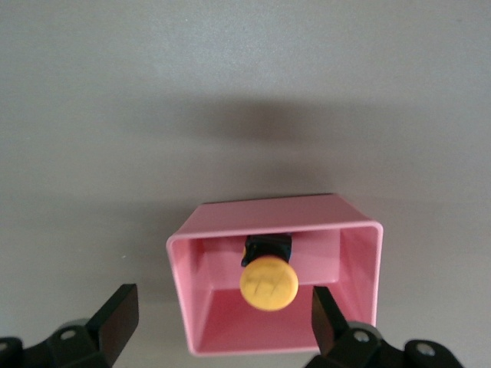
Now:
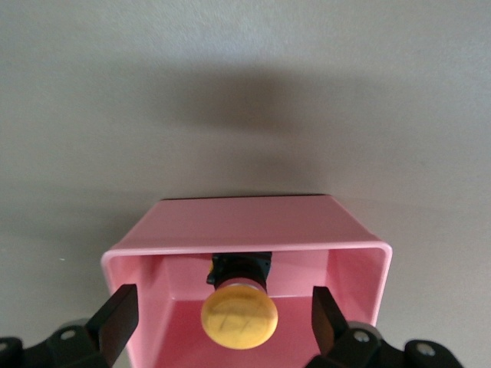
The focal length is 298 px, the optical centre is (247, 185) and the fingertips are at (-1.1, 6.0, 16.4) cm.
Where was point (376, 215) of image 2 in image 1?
[377, 208]
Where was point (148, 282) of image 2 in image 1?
[194, 268]
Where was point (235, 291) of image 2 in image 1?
[264, 262]
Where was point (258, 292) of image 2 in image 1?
[282, 262]
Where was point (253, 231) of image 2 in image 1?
[275, 219]
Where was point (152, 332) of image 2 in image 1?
[197, 312]
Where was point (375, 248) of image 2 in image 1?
[369, 227]
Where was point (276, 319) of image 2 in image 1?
[297, 284]
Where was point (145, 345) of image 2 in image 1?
[193, 323]
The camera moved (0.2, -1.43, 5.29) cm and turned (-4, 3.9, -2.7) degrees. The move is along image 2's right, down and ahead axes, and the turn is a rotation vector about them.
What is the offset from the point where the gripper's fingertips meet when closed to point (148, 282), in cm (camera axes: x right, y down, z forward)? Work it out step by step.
Match in image 1: (194, 268)
Lens distortion: small
Corrected for the turn = (194, 268) rotated by (4, -3.9, 2.7) degrees = (170, 244)
Parallax in y = 244 − 282 = -38 px
Pixels from centre = 244 − 185 = 59 px
Depth = (focal length × move down − pixels from centre × move ahead) / parallax = (298 × (-1.43) − 59 × 5.29) / (-38) = (-426.14 − 312.11) / (-38) = -738.25 / (-38) = 19.4 cm
Right of the camera = (x − centre x) × depth / focal length = (148 − 247) × 19.4 / 298 = -6.4 cm
Down from the camera = (y − centre y) × depth / focal length = (282 − 185) × 19.4 / 298 = 6.3 cm
From the fingertips = (right, down, depth) − fingertips = (-6.4, 6.3, 19.4) − (-1.1, 6.0, 16.4) = (-5.3, 0.3, 3.0) cm
If I closed now, would that point be between the fingertips? no
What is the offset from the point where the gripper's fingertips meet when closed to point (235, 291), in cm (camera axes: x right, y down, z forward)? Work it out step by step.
Match in image 1: (264, 262)
Lens distortion: small
Corrected for the turn = (264, 262) rotated by (4, -3.9, 2.7) degrees = (240, 240)
Parallax in y = 240 − 291 = -51 px
Pixels from centre = 240 − 185 = 55 px
Depth = (focal length × move down − pixels from centre × move ahead) / parallax = (298 × (-1.43) − 55 × 5.29) / (-51) = (-426.14 − 290.95) / (-51) = -717.09 / (-51) = 14.1 cm
Right of the camera = (x − centre x) × depth / focal length = (235 − 247) × 14.1 / 298 = -0.6 cm
Down from the camera = (y − centre y) × depth / focal length = (291 − 185) × 14.1 / 298 = 5.0 cm
From the fingertips = (right, down, depth) − fingertips = (-0.6, 5.0, 14.1) − (-1.1, 6.0, 16.4) = (0.5, -1.0, -2.3) cm
If I closed now, would that point be between the fingertips? maybe
